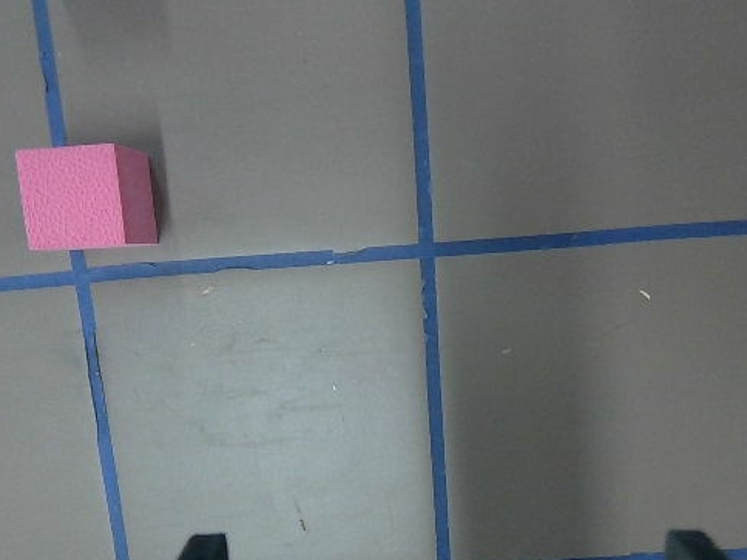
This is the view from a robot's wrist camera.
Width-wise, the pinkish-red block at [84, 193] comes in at 0.076 m.
